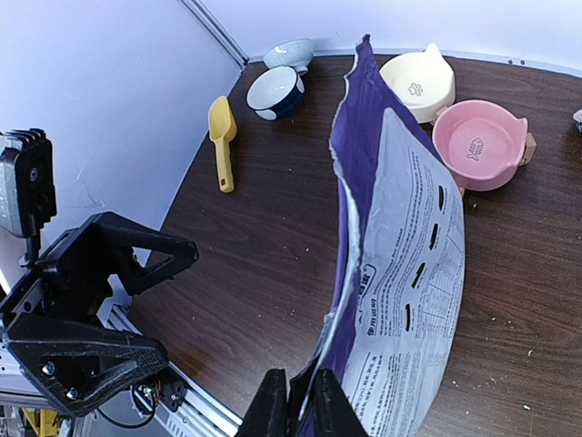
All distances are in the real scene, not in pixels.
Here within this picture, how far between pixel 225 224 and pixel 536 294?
507 mm

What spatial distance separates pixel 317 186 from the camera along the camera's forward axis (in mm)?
498

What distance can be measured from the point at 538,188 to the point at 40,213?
51.7 cm

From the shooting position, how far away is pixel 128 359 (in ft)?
0.41

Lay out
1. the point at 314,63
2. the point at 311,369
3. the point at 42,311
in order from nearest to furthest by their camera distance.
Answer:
the point at 311,369 → the point at 42,311 → the point at 314,63

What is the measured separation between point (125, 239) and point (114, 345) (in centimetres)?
9.6

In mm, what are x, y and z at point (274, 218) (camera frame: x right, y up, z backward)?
(-36, -4, -513)

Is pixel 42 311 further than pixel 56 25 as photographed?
No

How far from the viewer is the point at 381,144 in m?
0.14

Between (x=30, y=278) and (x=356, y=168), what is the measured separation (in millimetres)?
192

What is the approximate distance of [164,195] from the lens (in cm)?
69.7

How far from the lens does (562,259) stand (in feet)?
0.94

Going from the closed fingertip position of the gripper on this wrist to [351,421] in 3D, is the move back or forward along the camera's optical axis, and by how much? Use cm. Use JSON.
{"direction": "back", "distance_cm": 3.0}

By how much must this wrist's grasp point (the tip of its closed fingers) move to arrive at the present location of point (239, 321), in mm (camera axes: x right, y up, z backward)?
(-91, -114, -376)

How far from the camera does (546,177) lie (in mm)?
329

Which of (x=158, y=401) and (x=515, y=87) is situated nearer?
(x=515, y=87)

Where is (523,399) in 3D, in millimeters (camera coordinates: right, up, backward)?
(270, -217, -251)

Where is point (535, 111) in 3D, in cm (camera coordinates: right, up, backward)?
(37.6, 16.4, -36.3)

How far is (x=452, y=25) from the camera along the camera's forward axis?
1.413 ft

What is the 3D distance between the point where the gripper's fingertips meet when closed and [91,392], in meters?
0.12

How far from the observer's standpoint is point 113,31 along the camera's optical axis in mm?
485

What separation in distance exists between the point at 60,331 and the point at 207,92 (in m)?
0.74

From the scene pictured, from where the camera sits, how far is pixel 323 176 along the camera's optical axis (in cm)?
49.8

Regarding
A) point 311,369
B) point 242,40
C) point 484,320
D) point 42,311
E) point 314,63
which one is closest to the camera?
point 311,369

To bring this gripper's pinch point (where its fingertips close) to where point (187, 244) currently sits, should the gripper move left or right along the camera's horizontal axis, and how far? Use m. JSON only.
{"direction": "left", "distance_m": 0.073}

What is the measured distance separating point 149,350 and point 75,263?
0.301ft

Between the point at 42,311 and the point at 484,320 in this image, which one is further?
the point at 484,320
